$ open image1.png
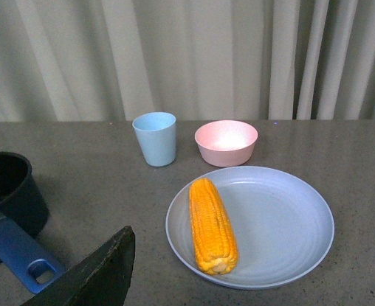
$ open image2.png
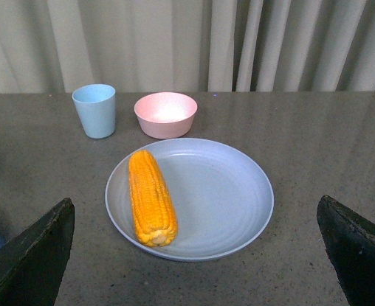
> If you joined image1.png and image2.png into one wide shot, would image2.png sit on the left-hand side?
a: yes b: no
b
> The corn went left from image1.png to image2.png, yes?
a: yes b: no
a
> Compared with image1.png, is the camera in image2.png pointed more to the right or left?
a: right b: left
a
